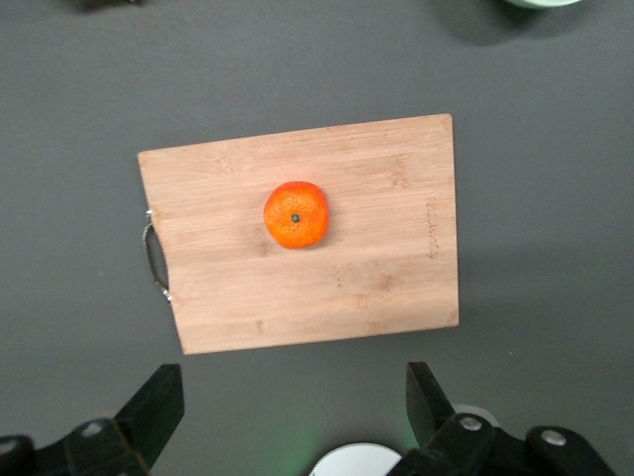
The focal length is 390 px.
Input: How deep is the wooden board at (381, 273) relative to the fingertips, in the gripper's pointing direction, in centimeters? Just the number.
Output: 27.3
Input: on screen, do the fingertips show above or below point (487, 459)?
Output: above
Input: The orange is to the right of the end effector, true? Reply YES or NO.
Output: NO
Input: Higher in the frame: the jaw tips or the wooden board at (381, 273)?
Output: the wooden board at (381, 273)
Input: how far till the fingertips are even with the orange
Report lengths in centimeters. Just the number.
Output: 20.5
